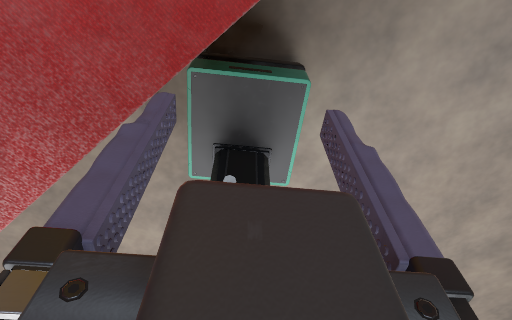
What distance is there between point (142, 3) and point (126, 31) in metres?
0.038

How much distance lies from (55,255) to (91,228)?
12 millimetres

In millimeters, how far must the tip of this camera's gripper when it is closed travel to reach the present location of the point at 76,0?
299

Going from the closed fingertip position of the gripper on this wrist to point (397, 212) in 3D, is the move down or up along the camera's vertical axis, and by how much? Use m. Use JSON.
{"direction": "down", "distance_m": 0.042}

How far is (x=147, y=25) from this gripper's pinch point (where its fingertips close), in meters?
0.256

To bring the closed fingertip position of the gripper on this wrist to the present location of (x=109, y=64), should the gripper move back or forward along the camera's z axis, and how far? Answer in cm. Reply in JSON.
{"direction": "forward", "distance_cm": 20.7}

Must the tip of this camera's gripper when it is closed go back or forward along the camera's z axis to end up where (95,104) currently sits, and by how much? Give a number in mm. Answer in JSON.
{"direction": "forward", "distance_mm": 237}

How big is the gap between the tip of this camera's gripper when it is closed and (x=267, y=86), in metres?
0.826

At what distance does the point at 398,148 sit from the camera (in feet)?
4.556

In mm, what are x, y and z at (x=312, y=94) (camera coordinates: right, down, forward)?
(232, -269, 1237)

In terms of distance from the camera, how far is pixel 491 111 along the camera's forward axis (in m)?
1.288

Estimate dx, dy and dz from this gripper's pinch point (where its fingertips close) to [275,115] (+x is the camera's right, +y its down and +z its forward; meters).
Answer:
(0.069, -0.126, 0.855)

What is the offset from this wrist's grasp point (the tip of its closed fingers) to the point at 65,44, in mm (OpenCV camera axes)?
(-225, -113, 193)

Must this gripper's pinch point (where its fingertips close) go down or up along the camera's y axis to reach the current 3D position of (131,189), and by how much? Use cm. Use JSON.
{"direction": "down", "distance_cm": 3.5}

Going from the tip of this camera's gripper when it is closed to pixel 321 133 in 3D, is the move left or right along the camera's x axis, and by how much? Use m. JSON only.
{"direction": "right", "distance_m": 0.039}

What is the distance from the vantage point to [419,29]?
1.100 metres

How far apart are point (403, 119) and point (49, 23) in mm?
1299

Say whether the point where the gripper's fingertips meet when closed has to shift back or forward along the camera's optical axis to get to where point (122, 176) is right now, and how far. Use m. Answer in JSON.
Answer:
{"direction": "back", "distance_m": 0.068}

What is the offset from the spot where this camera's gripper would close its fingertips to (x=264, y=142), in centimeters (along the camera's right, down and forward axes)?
(3.3, -3.8, 91.4)

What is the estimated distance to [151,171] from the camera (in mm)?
124
